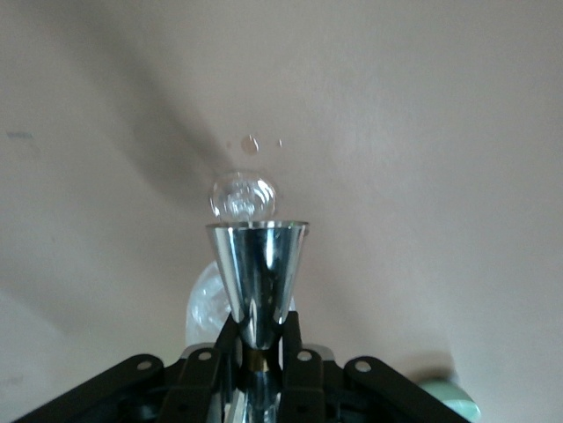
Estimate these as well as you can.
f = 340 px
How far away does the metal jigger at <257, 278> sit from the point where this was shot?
128 mm
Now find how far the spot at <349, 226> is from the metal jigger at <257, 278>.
273 mm
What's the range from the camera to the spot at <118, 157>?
314 mm
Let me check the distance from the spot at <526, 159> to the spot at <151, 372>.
401 mm
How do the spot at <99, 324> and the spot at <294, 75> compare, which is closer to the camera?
the spot at <294, 75>
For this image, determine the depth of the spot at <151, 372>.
108 mm
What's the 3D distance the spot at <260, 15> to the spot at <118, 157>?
177 mm
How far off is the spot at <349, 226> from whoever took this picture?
387 mm
